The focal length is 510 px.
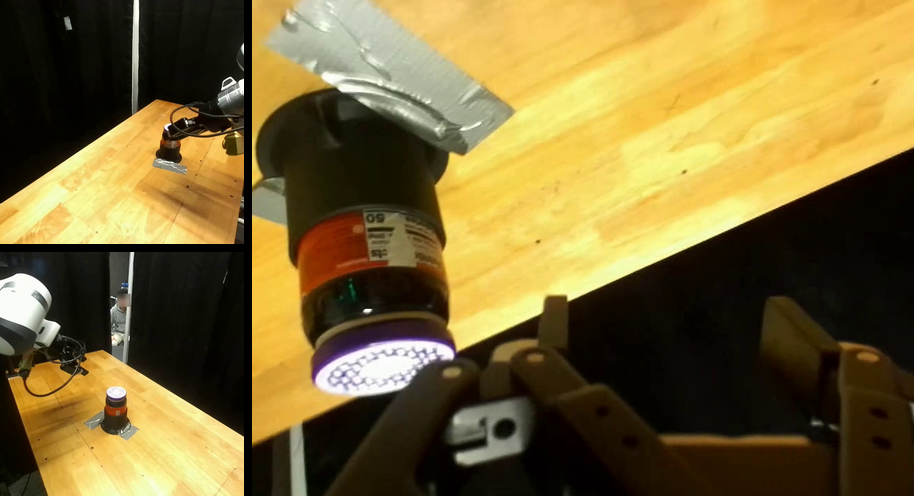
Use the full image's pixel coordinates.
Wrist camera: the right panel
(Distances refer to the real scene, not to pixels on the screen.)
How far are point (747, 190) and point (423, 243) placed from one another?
357 mm

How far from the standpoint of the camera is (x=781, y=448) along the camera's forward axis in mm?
92

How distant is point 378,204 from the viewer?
0.259 meters

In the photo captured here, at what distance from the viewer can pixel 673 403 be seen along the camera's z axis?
0.747 metres

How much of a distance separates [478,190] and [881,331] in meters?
0.611

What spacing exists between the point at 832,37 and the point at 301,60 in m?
0.337

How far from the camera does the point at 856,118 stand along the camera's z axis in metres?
0.474

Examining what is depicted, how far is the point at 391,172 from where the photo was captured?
0.274 meters

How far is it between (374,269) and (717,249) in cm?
66.1

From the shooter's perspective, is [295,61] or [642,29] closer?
[295,61]

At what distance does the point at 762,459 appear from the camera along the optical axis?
8.9cm

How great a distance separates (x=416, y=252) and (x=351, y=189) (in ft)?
0.150

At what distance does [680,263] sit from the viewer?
832mm

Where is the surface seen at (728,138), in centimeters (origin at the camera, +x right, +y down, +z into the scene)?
(12.0, -9.1, 43.0)

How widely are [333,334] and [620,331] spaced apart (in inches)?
24.13

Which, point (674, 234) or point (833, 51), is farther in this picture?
point (674, 234)

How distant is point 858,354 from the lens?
12.0 cm

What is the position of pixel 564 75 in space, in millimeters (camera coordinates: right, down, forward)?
(-11, -105, 314)

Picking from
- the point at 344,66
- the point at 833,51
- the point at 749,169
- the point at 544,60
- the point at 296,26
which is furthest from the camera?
the point at 749,169

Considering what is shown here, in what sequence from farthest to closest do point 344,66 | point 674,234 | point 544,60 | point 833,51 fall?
1. point 674,234
2. point 833,51
3. point 544,60
4. point 344,66

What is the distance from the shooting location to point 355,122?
0.920 ft

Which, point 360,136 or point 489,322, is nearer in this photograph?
point 360,136

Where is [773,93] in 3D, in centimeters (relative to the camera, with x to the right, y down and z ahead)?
(14.6, -11.9, 39.9)
